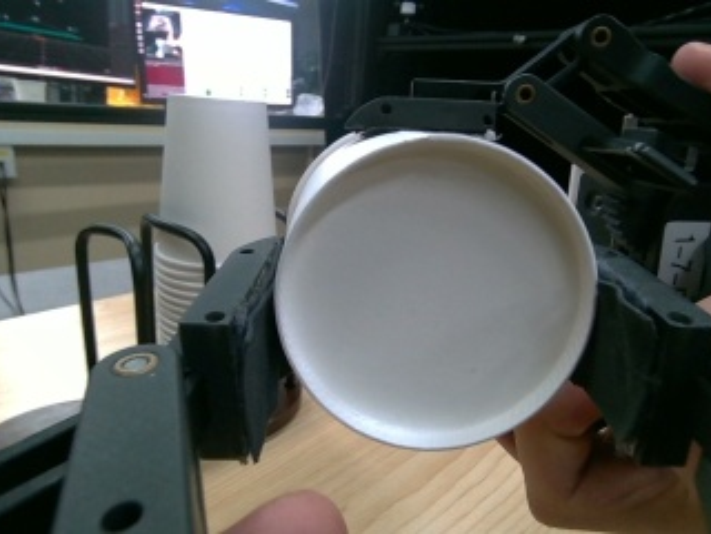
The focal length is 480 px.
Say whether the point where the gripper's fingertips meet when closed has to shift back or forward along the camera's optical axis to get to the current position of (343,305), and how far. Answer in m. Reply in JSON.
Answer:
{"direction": "back", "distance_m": 0.024}

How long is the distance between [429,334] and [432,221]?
0.069 feet

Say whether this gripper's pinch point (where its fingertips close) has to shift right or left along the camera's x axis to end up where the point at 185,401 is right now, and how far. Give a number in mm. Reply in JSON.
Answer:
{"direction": "left", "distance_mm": 37}

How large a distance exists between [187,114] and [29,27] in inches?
65.70

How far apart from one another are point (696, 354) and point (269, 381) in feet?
0.229

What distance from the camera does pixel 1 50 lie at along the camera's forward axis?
145.2 centimetres

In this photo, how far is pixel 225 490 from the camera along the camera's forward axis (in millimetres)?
261

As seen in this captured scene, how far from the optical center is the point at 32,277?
1385 mm

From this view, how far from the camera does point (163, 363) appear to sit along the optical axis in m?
0.071

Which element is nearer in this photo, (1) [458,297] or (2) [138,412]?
(2) [138,412]

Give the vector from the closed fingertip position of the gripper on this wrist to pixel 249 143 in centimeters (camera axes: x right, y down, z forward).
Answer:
(-7.2, -7.5, 15.5)

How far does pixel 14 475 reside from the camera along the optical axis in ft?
0.216

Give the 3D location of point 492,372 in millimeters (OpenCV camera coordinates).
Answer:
(25, 20, 88)

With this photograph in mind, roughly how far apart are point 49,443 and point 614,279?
0.309 ft

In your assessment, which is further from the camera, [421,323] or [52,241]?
[52,241]

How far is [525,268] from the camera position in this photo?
88 millimetres

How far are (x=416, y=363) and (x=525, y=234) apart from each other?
0.031 metres

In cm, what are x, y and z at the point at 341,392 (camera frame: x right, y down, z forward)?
(-0.3, 2.3, 8.9)

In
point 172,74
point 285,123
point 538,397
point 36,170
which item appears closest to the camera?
point 538,397

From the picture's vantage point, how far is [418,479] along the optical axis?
27.7cm

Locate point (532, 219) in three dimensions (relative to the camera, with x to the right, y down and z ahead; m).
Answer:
(0.032, -0.009, 0.087)

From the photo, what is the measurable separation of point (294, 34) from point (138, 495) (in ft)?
7.476

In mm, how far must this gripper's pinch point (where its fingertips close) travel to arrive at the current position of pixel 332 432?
225

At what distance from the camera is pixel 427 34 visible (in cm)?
134.5

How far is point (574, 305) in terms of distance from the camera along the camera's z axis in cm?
8.8

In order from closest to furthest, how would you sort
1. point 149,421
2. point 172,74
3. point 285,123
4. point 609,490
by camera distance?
1. point 149,421
2. point 609,490
3. point 285,123
4. point 172,74
